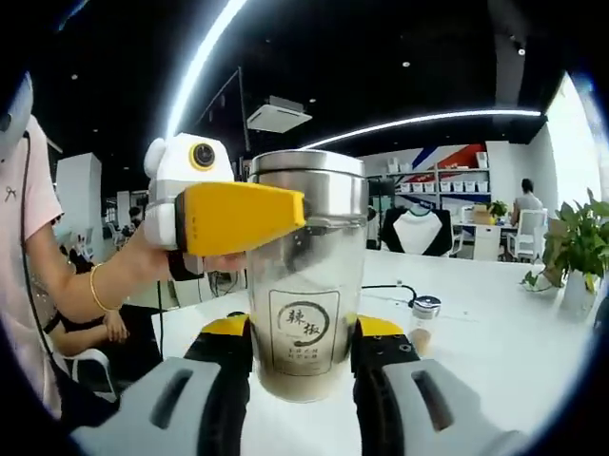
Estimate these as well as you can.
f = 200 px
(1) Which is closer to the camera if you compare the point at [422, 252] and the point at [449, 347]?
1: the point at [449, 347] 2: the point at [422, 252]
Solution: 1
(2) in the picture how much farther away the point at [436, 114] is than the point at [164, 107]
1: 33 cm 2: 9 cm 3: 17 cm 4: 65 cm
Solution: 1
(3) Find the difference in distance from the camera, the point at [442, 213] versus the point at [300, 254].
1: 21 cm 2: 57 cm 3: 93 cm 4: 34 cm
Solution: 3
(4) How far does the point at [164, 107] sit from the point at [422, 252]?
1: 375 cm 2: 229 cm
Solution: 1
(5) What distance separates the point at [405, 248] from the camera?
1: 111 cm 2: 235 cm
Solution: 1
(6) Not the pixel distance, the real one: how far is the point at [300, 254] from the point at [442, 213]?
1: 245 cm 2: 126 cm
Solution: 2
